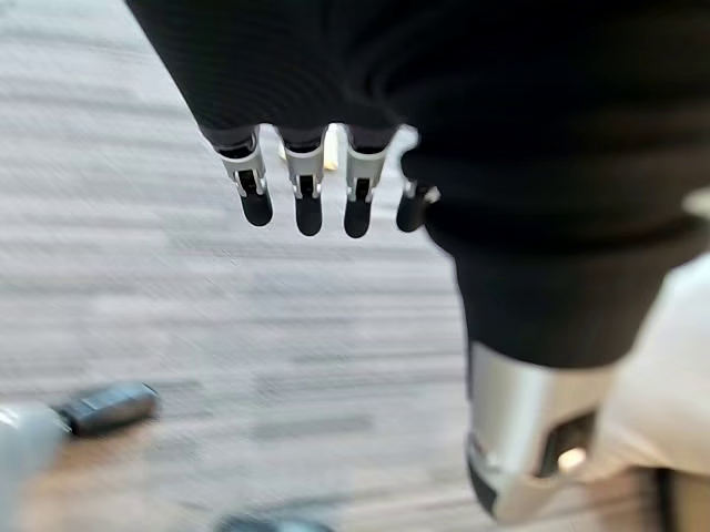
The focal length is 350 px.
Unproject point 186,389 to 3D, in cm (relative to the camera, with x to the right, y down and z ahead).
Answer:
(-27.0, 16.0, 53.9)

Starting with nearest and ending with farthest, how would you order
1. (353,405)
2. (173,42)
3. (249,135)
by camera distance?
(173,42), (249,135), (353,405)

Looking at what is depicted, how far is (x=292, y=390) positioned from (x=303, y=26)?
22.71 inches

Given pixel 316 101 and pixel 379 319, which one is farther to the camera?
pixel 379 319

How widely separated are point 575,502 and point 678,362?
39.3 centimetres

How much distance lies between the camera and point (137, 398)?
506 millimetres

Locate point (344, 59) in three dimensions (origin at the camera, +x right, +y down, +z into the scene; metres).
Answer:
(-0.003, -0.041, 0.062)

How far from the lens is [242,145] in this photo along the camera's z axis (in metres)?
0.135

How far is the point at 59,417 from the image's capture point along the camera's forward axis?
473 millimetres

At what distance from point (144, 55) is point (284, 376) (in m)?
0.595

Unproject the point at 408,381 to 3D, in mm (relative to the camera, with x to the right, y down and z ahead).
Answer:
(86, 178, 645)

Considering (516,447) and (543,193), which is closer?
(543,193)

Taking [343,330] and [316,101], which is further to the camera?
[343,330]

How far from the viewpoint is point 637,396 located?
605mm

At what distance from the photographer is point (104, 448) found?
49.1cm

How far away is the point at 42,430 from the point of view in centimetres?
46.0

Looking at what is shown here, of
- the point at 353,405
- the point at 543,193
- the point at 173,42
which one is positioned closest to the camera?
the point at 543,193

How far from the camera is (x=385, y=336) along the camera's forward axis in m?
0.644

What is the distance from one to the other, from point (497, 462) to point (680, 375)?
67.7 cm

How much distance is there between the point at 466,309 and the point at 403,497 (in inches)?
25.86

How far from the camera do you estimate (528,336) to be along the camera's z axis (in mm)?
59

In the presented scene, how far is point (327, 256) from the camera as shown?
633 mm

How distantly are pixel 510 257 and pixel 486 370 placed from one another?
0.026 m
